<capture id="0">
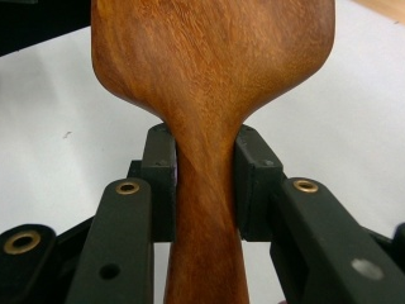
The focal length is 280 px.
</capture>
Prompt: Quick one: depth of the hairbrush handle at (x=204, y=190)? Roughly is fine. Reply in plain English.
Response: Approximately 82 mm.

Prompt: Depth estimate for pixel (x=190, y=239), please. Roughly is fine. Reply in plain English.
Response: Roughly 78 mm from the viewpoint.

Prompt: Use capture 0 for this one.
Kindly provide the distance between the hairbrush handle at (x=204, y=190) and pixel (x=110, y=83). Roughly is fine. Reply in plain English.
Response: About 44 mm.

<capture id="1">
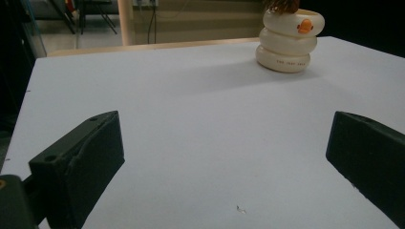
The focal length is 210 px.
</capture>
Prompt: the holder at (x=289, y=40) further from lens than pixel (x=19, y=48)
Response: No.

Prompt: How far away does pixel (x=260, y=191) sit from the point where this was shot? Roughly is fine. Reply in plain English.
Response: Somewhere near 168 mm.

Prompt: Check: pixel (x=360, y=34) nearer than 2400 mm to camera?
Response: Yes.

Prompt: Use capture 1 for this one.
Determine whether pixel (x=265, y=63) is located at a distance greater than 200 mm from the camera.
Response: Yes.

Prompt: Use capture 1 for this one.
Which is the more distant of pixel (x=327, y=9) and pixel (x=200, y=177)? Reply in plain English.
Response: Pixel (x=327, y=9), I'd say.

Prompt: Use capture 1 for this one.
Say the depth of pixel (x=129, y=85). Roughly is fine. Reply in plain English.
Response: Estimated at 296 mm.

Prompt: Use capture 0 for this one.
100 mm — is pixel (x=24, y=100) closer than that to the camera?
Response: No.

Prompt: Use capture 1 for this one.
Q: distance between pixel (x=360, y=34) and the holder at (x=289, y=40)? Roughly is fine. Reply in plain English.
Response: approx 1043 mm

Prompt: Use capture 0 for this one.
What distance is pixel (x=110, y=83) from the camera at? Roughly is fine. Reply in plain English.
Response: About 83 mm.

